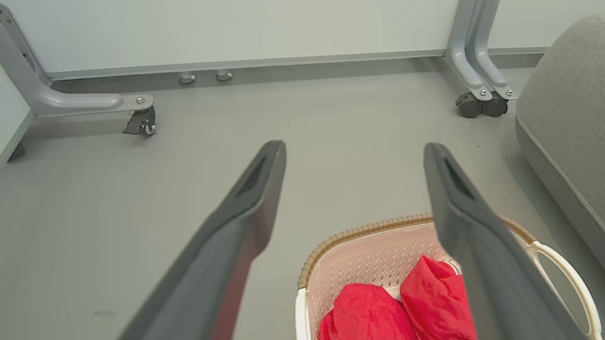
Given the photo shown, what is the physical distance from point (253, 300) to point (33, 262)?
1.154ft

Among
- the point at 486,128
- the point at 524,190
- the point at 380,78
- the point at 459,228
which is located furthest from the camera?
the point at 380,78

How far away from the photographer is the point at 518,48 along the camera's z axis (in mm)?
860

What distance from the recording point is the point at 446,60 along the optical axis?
83.7 cm

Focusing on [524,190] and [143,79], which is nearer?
[524,190]

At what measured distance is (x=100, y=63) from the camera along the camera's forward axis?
2.531 ft

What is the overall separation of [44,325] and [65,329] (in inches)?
1.19

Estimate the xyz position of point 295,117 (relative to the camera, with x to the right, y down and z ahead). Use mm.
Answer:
(-15, -121, 792)

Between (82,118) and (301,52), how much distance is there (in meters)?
0.51

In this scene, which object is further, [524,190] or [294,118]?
[294,118]

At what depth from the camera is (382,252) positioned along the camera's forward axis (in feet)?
1.50

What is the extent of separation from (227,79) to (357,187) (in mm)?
461

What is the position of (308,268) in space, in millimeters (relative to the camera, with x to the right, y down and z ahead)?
(7, 107, 390)

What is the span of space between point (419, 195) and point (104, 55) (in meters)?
0.72

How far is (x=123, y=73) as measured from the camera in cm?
79.8

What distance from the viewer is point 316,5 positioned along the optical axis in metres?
0.73

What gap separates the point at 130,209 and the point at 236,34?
0.41m

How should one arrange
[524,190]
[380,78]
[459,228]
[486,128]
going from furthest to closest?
[380,78], [486,128], [524,190], [459,228]

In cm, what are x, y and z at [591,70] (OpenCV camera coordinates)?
(42.0, -14.2, 43.8)

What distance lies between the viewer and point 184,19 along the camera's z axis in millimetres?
719

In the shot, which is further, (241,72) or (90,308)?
(241,72)

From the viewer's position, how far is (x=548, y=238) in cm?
56.2

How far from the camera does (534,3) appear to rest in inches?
30.09
